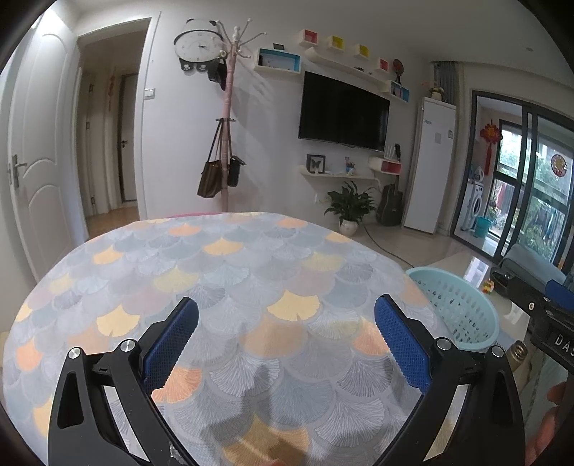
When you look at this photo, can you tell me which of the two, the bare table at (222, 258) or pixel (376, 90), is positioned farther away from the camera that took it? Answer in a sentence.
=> Between the bare table at (222, 258) and pixel (376, 90), the one lying at greater depth is pixel (376, 90).
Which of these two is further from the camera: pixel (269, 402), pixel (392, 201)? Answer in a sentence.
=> Of pixel (269, 402) and pixel (392, 201), the camera is farther from pixel (392, 201).
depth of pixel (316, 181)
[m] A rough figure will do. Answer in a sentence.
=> Judging by eye, pixel (316, 181) is 2.0 metres from the camera.
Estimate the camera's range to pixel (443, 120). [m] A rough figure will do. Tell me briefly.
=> The depth of pixel (443, 120) is 1.8 metres.
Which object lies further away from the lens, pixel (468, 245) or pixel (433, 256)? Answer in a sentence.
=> Given pixel (468, 245) and pixel (433, 256), the farther one from the lens is pixel (468, 245).
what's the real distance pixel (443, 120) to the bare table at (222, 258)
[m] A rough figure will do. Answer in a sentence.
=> The direct distance between pixel (443, 120) and the bare table at (222, 258) works out to 2.8 metres.
